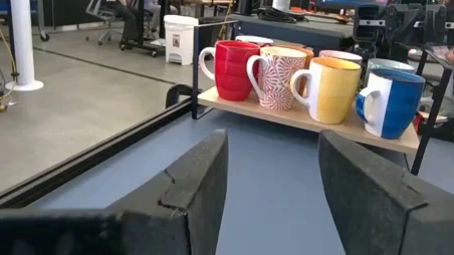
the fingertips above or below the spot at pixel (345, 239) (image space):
Above.
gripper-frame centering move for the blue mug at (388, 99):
Right 211mm / down 136mm.
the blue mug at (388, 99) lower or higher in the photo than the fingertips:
Higher.
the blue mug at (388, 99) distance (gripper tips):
447mm.
